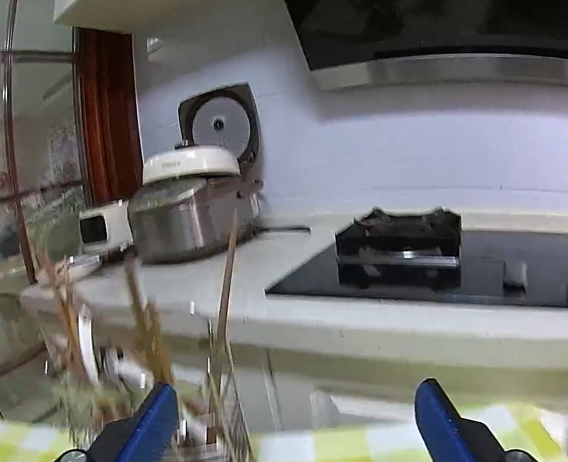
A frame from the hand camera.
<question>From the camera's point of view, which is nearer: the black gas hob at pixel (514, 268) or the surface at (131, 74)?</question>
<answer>The black gas hob at pixel (514, 268)</answer>
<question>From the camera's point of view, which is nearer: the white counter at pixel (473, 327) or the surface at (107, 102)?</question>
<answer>The white counter at pixel (473, 327)</answer>
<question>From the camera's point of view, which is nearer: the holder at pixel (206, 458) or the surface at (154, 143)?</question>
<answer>The holder at pixel (206, 458)</answer>
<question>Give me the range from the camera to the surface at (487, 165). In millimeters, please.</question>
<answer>793 millimeters</answer>
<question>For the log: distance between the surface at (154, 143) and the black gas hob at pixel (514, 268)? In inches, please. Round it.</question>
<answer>47 inches</answer>
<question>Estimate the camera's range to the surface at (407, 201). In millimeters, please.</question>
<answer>906 millimeters</answer>
